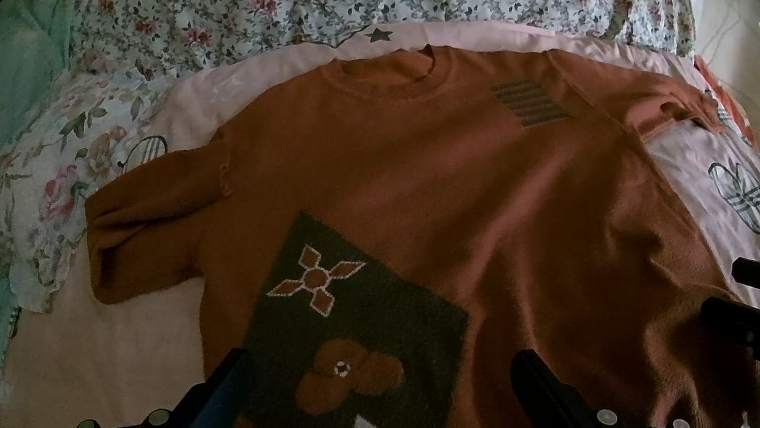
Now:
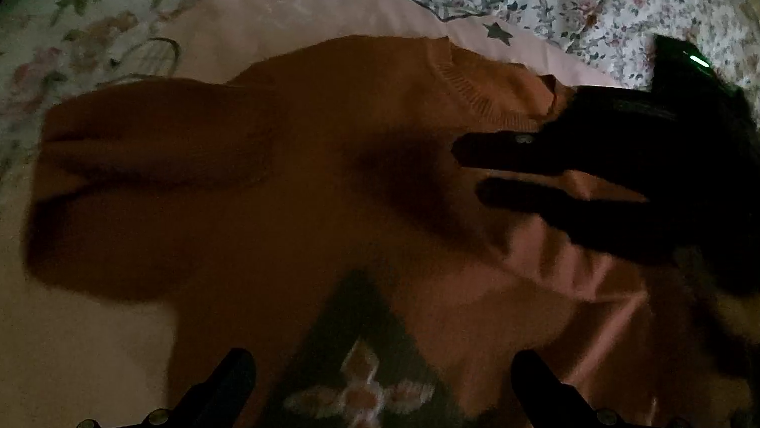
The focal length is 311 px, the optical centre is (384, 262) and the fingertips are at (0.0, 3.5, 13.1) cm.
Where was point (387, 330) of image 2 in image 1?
[324, 235]
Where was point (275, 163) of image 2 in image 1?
[242, 178]
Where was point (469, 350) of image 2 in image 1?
[391, 231]
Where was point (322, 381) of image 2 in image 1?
[288, 277]
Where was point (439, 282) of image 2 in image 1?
[356, 200]
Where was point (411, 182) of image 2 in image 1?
[328, 156]
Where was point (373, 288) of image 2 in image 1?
[311, 217]
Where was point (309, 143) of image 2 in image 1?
[260, 160]
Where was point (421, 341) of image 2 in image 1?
[350, 235]
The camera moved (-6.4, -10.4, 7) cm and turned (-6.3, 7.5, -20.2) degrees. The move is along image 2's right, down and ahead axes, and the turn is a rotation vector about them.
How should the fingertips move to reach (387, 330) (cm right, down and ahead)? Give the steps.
Match in image 1: (324, 235)
Lens distortion: small
Without the rotation = (324, 235) rotated by (6.3, -7.5, 20.2) degrees = (300, 172)
Parallax in y = 172 − 330 = -158 px
Pixels from centre = 172 − 262 = -90 px
Depth = (focal length × move down − pixels from centre × move ahead) / parallax = (311 × (-10.4) − (-90) × 7) / (-158) = (-3234.4 − (-630)) / (-158) = -2604.4 / (-158) = 16.5 cm
Right of the camera = (x − centre x) × depth / focal length = (387 − 384) × 16.5 / 311 = 0.2 cm
Down from the camera = (y − centre y) × depth / focal length = (330 − 262) × 16.5 / 311 = 3.6 cm
From the fingertips = (right, down, depth) − fingertips = (0.2, 3.6, 16.5) − (0.0, 3.5, 13.1) = (0.2, 0.1, 3.4) cm
Would the fingertips close on that exact spot? no
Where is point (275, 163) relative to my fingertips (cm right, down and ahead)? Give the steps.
Match in image 1: (242, 178)
Lens distortion: too large to triangulate
Depth ≈ 18.4 cm
Right of the camera ≈ -7.0 cm
Down from the camera ≈ -6.4 cm
From the fingertips = (right, down, depth) − fingertips = (-7.0, -6.4, 18.4) − (0.0, 3.5, 13.1) = (-7.0, -9.9, 5.3) cm
Would the fingertips close on that exact spot? no
